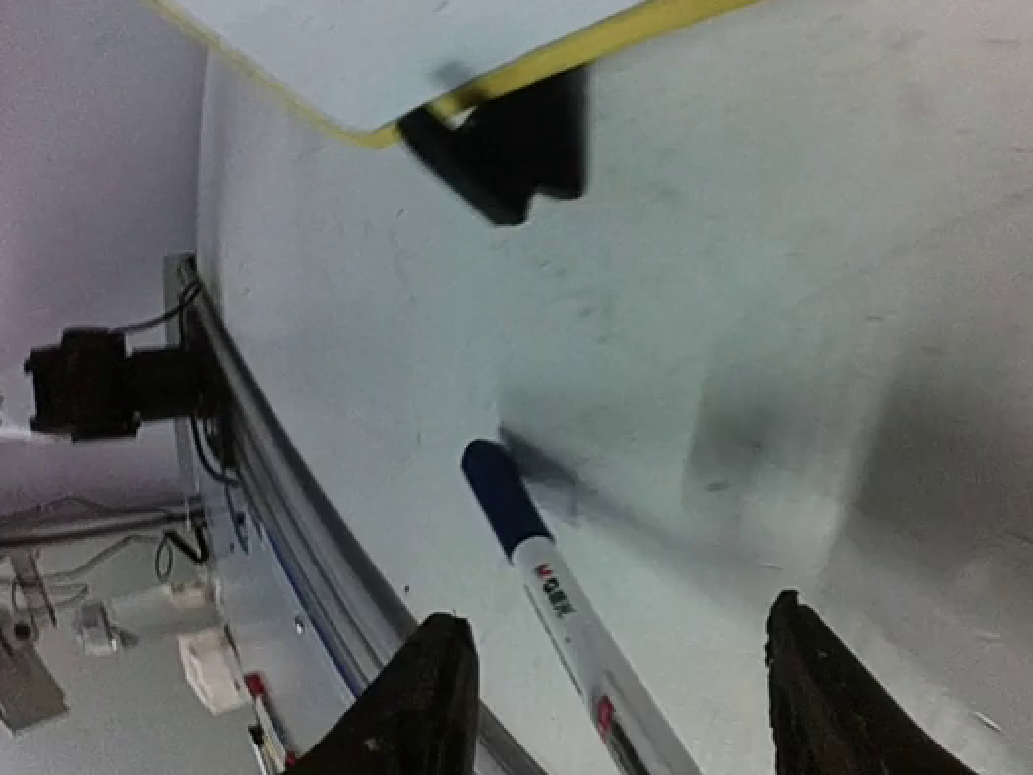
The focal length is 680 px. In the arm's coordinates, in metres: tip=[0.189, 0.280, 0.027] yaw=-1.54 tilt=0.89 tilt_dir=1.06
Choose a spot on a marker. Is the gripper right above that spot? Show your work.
Marker: pixel (644, 746)
Spot straight below the gripper: (763, 578)
Error right in the picture ≈ -0.001 m
Error up in the picture ≈ -0.022 m
Picture right, in the arm's axes = (cos(yaw), sin(yaw)) = (cos(-1.54), sin(-1.54)) = (0.031, -1.000)
Picture up, in the arm's axes = (-sin(yaw), cos(yaw)) = (1.000, 0.031)
Move = error right × picture right + error up × picture up = -0.001 × (0.031, -1.000) + (-0.022) × (1.000, 0.031) = (-0.022, 0.000) m
New position = tip + move = (0.189, 0.280) + (-0.022, 0.000) = (0.167, 0.280) m
Length of the move = √((-0.022)² + 0.000²) = 0.022 m
Lined up (within 0.02 m)? 0.022 ≥ 0.02, so no
